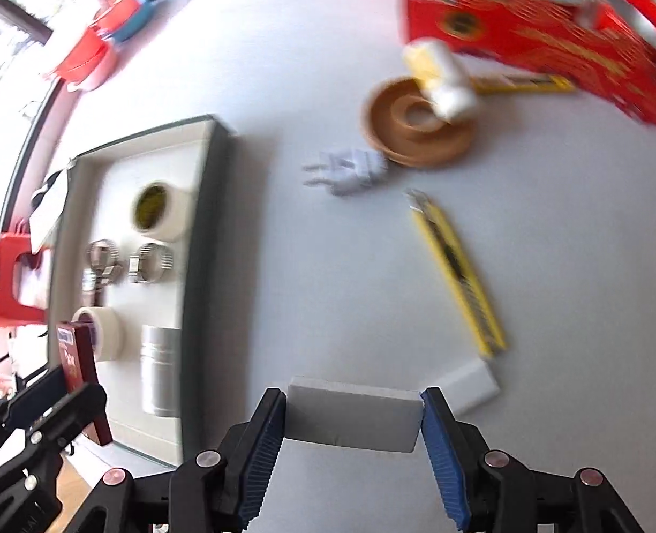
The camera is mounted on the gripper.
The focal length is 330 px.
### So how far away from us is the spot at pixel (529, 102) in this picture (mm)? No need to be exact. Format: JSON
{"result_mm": 218}

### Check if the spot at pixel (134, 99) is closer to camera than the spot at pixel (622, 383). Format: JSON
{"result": false}

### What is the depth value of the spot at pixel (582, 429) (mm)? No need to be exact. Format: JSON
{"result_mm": 171}

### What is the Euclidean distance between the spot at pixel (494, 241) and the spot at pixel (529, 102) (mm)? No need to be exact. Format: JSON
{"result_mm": 137}

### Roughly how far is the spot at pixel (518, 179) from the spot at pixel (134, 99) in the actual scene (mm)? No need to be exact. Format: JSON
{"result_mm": 423}

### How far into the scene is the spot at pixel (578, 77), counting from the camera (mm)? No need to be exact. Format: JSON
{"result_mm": 185}

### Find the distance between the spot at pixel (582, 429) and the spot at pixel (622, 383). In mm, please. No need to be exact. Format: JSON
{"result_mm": 50}

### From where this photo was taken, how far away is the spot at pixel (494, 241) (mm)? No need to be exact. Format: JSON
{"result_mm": 211}

